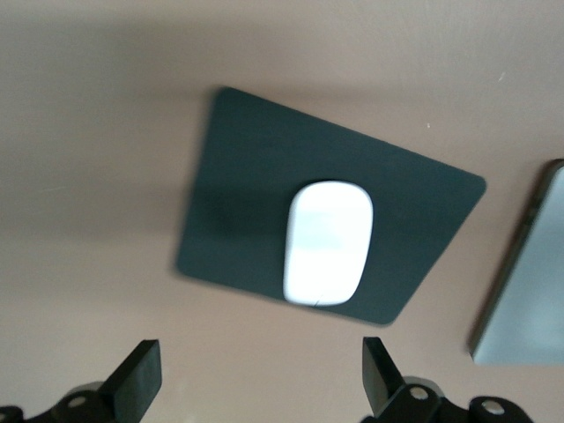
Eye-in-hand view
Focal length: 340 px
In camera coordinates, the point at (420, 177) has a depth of 25.9 centimetres.
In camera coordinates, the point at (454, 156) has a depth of 25.1 centimetres.
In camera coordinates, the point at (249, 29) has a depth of 20.8 centimetres.
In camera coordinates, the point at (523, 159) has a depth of 25.3 centimetres.
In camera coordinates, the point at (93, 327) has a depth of 32.8 centimetres.
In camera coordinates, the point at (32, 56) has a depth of 21.3 centimetres.
